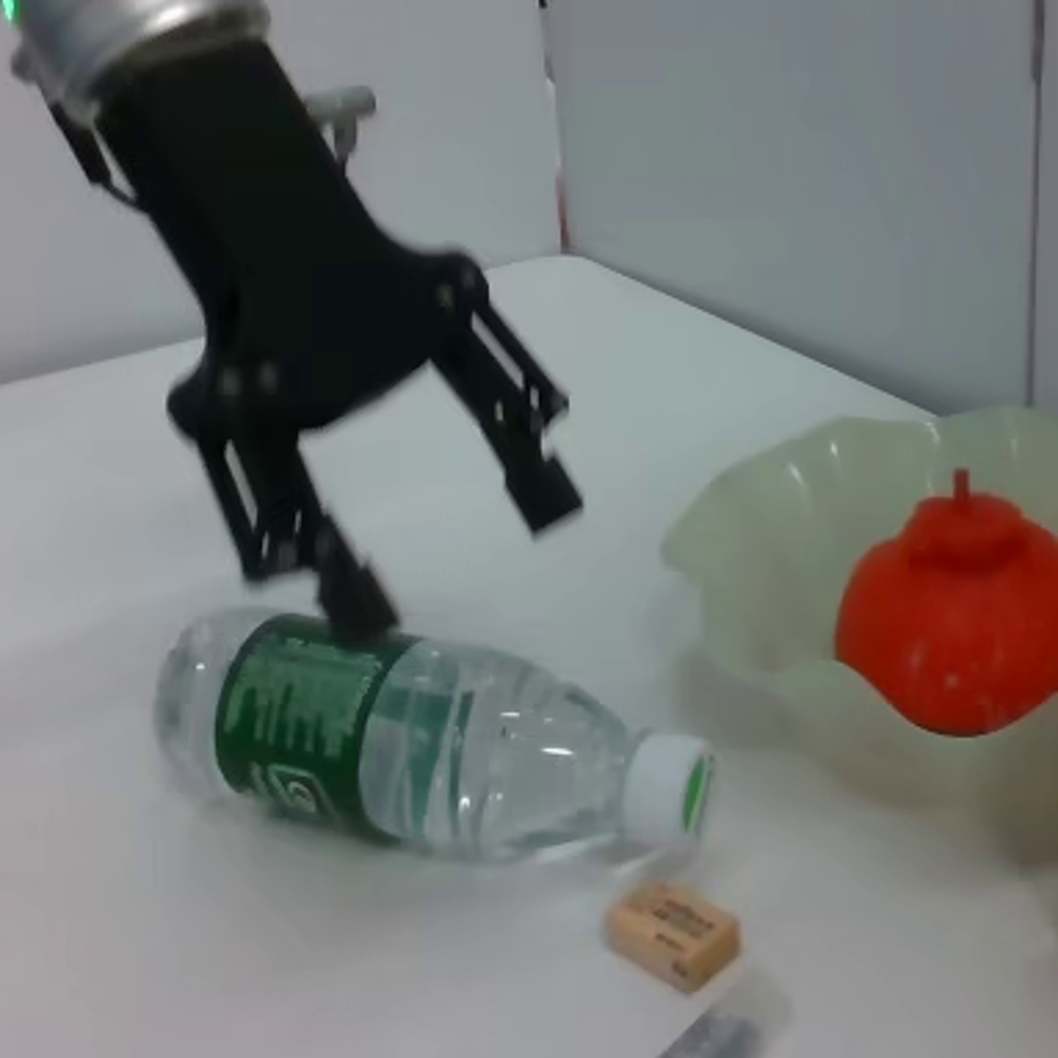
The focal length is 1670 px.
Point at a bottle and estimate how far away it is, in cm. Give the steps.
Position in the image: (432, 741)
Endpoints: (411, 853), (451, 641)
Size in pixels = sqrt((451 - 411)^2 + (853 - 641)^2) = 216 px
Actual size ≈ 6.3 cm
Distance from the camera = focal length * actual size / size in pixels = 1670 * 6.3 / 216 = 48.7 cm
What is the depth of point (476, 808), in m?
0.492
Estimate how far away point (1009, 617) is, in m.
0.537
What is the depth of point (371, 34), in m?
0.963
